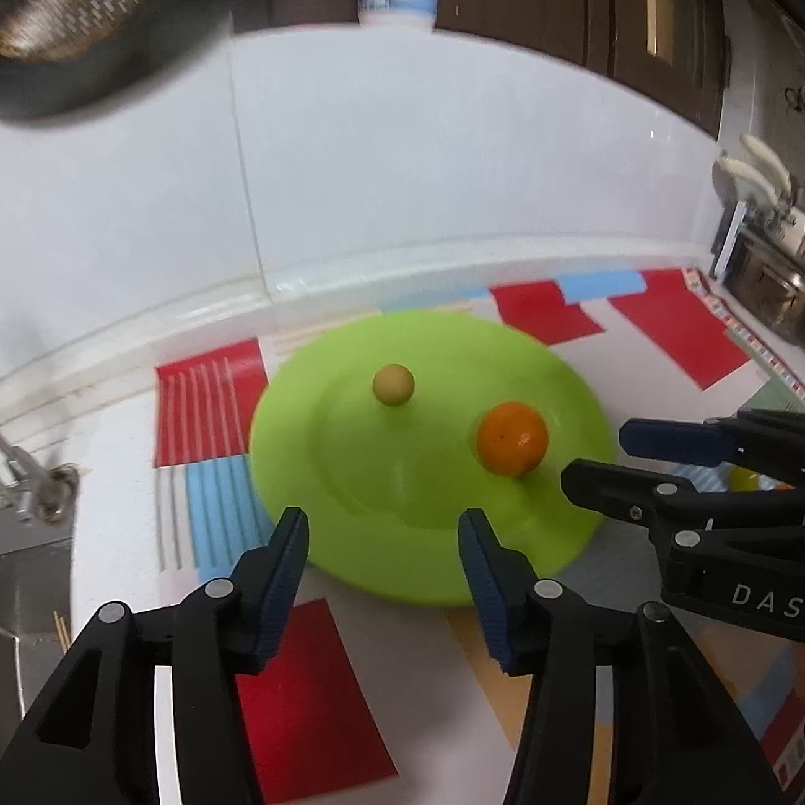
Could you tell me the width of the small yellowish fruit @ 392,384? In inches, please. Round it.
Roughly 1 inch.
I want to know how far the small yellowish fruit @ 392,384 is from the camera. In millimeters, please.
It's about 238 millimeters away.
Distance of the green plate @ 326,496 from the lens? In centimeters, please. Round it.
19 centimeters.
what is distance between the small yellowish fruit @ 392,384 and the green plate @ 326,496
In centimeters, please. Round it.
Roughly 8 centimeters in a straight line.
